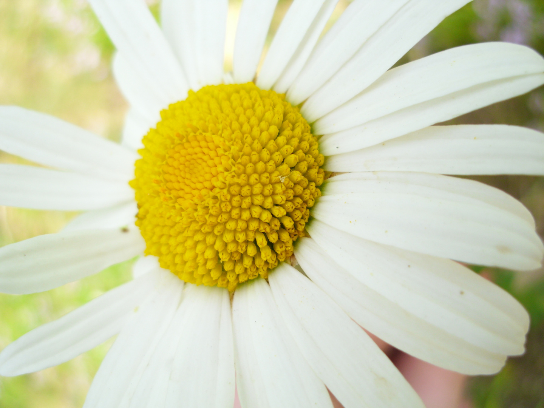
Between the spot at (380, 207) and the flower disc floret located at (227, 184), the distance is 1.1 cm.
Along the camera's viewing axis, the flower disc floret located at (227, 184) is 3.1 cm out.
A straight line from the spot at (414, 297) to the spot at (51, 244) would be 2.7 cm long.
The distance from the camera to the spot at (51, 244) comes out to 3.4 cm.
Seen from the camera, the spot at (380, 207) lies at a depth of 2.7 cm.
